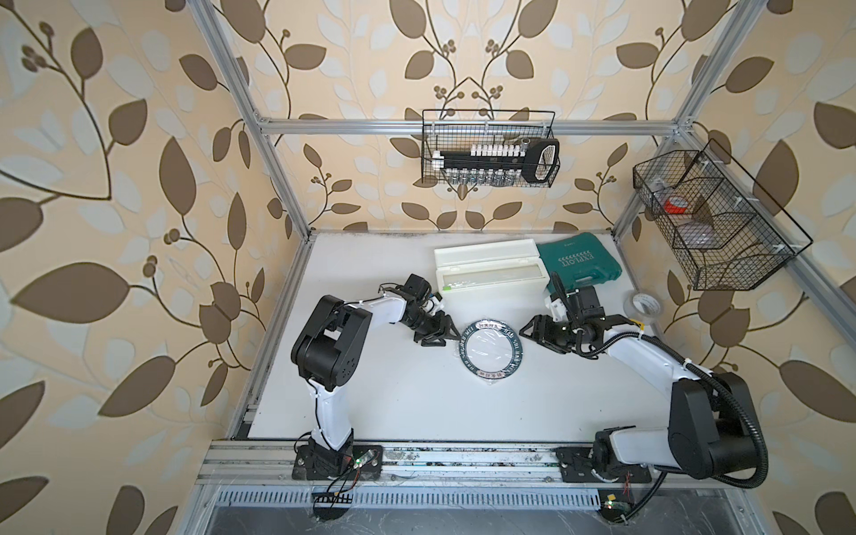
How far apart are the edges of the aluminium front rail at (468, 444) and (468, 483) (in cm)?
7.7
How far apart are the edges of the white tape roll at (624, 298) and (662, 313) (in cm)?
11.8
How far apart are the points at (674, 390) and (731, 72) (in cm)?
80.8
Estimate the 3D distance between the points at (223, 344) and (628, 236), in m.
1.333
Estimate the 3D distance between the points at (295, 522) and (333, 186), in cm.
91.4
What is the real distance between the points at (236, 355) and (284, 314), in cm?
19.1
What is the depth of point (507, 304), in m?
1.011
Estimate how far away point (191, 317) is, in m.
0.718
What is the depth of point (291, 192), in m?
1.132
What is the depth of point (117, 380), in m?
0.560
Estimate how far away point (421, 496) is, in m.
0.721
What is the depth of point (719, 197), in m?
0.769
